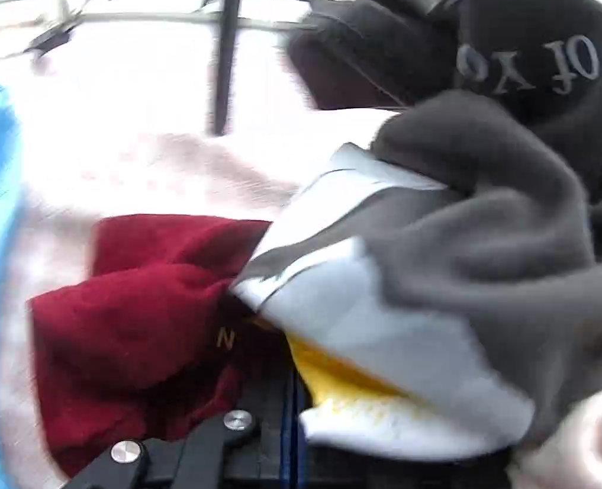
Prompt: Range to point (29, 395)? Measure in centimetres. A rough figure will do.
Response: 14cm

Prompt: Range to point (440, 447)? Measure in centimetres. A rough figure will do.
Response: 5cm

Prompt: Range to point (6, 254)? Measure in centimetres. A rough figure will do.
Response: 17cm

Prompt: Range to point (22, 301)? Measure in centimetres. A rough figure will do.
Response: 16cm

